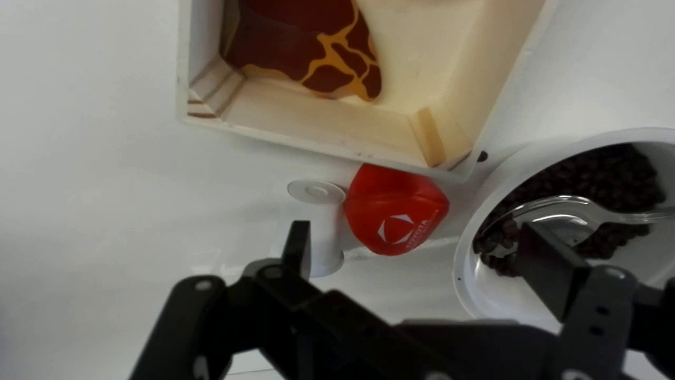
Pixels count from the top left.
The camera is separated from the spoon @ (585, 211) by 24 cm.
The surface at (65, 83) lies at a distance from the ball @ (394, 211) of about 19 cm.
Between the surface at (96, 343) and the box @ (319, 113), the distance is 30 cm.
The z-distance from the camera to the box @ (319, 113) is 20 cm.
